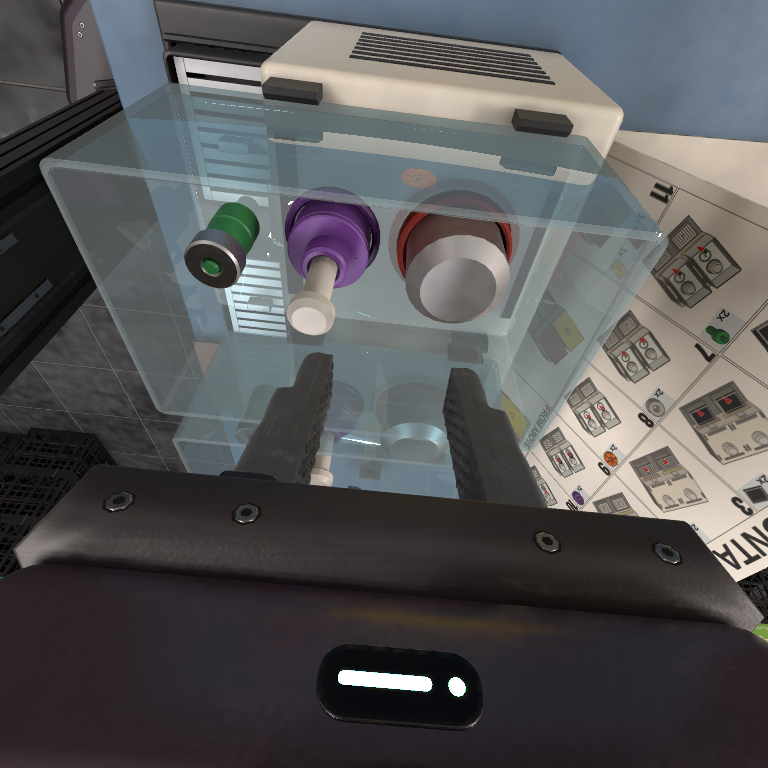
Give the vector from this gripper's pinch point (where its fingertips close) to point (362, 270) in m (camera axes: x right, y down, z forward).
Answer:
(-0.014, -0.064, 0.074)

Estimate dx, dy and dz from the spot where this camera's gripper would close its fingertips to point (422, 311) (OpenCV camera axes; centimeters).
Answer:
(2.0, -4.1, 7.4)

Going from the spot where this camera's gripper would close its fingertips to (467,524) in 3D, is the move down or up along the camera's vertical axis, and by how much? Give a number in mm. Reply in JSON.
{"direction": "down", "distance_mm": 25}

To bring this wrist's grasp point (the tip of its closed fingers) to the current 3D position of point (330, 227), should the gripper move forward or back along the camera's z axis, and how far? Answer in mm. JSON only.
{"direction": "forward", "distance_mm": 56}

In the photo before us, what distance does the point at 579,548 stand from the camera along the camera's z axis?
70mm

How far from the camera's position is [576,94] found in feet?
0.699

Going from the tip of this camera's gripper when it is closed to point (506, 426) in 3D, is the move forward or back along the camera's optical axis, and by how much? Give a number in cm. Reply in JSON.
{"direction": "back", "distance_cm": 3.9}

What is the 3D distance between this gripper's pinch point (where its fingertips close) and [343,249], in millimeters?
95

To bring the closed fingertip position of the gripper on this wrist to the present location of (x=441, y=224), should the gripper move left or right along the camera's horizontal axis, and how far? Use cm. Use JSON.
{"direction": "right", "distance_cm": 2.8}

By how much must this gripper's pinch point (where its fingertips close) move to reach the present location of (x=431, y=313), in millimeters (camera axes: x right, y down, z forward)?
(24, -39, 69)

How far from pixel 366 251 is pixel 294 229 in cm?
4.0

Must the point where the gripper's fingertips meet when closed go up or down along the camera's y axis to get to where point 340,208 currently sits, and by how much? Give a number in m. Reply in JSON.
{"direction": "up", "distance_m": 0.094}

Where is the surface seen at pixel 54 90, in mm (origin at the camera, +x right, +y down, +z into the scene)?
(-777, -692, 986)

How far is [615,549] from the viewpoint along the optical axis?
0.232 feet

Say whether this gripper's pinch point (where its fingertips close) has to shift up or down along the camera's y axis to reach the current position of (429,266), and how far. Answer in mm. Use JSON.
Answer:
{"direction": "up", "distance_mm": 59}

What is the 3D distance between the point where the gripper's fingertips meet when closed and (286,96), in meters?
0.142

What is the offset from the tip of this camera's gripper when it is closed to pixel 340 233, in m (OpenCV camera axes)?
(-0.025, -0.080, 0.058)

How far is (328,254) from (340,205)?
3.2 cm

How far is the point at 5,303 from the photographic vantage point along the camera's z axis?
458 mm

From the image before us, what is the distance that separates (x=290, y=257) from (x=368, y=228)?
0.155 feet
